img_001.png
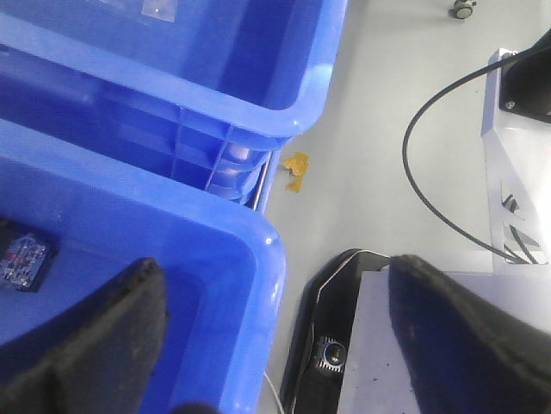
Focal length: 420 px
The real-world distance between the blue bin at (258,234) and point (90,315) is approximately 12 cm.
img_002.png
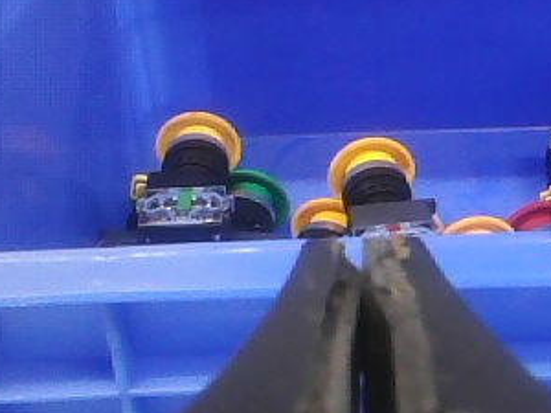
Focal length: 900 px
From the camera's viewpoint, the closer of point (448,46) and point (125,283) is point (125,283).
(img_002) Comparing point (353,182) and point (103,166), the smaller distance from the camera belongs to point (353,182).
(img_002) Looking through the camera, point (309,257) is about 11 cm away.
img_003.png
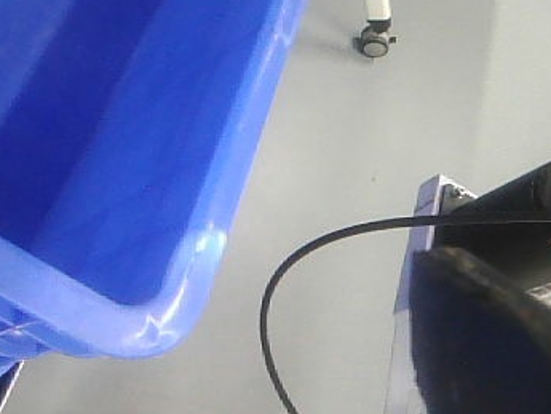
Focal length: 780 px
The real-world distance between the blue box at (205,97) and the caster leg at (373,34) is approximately 140 cm.
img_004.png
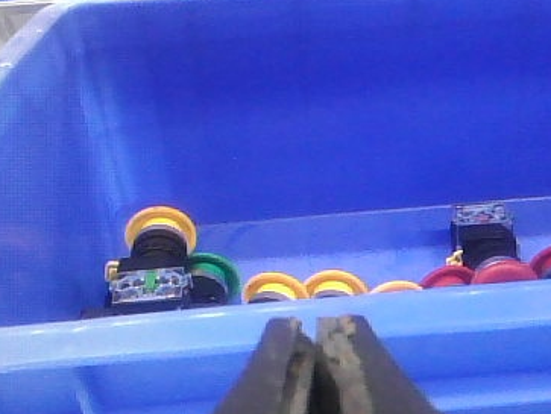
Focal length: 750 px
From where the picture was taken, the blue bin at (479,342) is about 17 cm away.
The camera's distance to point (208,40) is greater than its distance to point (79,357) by 27 cm.
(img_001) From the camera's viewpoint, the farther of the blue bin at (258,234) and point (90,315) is the blue bin at (258,234).
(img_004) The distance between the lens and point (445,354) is 17 cm.
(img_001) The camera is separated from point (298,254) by 107 cm.
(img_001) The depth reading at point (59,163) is 19 cm.
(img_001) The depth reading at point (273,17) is 44 cm.
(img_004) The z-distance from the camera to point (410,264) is 45 cm.
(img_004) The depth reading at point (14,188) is 33 cm.
